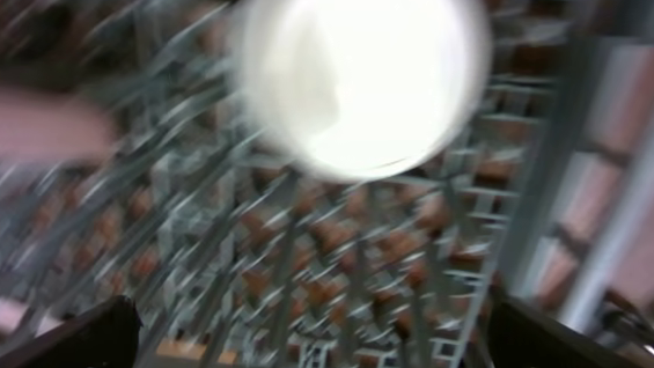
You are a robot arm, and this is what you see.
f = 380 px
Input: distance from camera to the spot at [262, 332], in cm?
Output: Its depth is about 35.1cm.
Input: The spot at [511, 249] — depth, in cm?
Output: Somewhere near 29.5cm.
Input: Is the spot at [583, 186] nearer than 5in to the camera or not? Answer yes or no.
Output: no
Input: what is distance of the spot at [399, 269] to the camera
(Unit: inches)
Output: I'd say 12.2in.
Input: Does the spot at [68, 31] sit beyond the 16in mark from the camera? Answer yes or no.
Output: no
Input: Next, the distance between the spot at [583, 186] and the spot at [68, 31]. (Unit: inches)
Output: Approximately 14.9in.
